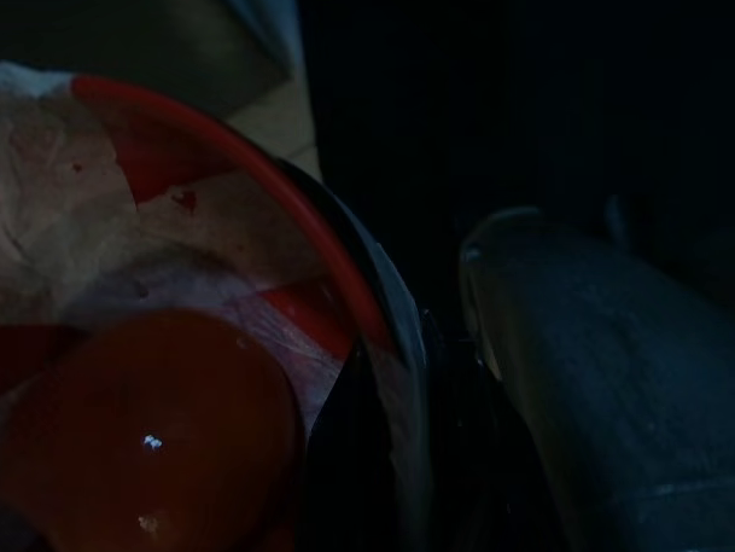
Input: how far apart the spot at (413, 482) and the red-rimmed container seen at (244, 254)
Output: 0.073 m
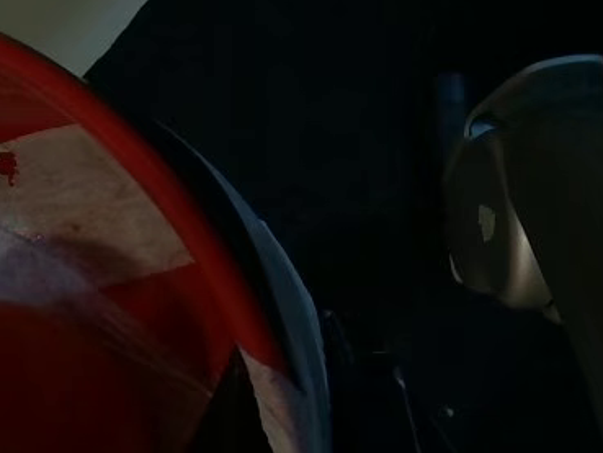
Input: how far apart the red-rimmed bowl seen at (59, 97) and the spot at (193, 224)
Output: 0.019 m
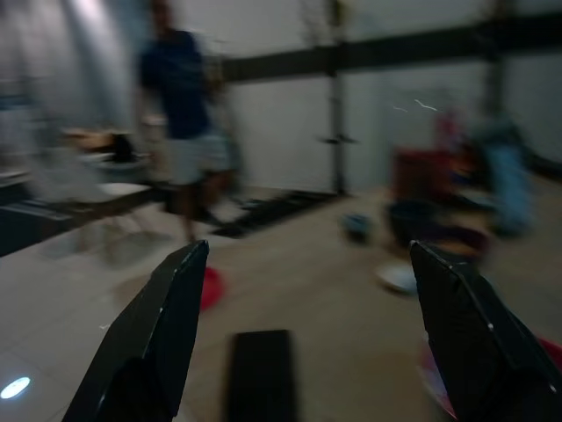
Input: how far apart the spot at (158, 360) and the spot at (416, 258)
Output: 0.077 m
